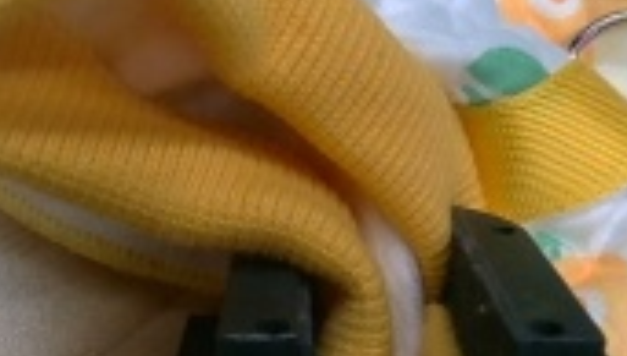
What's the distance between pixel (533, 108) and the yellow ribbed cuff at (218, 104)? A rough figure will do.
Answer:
~4 cm
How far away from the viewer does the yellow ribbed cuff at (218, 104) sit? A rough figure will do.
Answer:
~9 cm
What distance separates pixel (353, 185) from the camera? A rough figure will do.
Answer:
~9 cm
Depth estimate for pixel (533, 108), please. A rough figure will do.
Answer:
~10 cm
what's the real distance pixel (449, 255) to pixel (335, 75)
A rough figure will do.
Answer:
~3 cm
